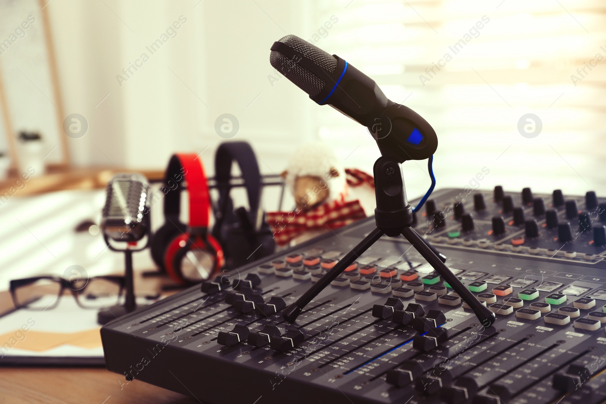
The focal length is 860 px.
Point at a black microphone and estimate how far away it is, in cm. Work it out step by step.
Location: (354, 98)
Edges: (274, 42), (433, 152)
Size in the image = sqrt((433 - 274)^2 + (152 - 42)^2) = 193 px
Actual size ≈ 16.2 cm
Depth = focal length * actual size / size in the image = 860 * 16.2 / 193 = 72.2 cm
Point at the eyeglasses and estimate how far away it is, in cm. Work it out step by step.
Location: (59, 285)
Edges: (11, 292), (124, 290)
Size in the image = sqrt((124 - 11)^2 + (292 - 290)^2) = 113 px
Actual size ≈ 14.5 cm
Depth = focal length * actual size / size in the image = 860 * 14.5 / 113 = 110.4 cm
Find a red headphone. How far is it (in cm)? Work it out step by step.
Location: (192, 236)
Edges: (183, 154), (189, 283)
Size in the image = sqrt((189 - 183)^2 + (283 - 154)^2) = 129 px
Actual size ≈ 16.7 cm
Depth = focal length * actual size / size in the image = 860 * 16.7 / 129 = 111.3 cm
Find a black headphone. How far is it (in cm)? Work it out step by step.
Location: (241, 222)
Edges: (232, 142), (247, 261)
Size in the image = sqrt((247 - 232)^2 + (261 - 142)^2) = 120 px
Actual size ≈ 15.7 cm
Depth = focal length * actual size / size in the image = 860 * 15.7 / 120 = 112.5 cm
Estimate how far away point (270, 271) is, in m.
0.89
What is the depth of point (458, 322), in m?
0.75
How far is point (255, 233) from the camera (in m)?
1.09
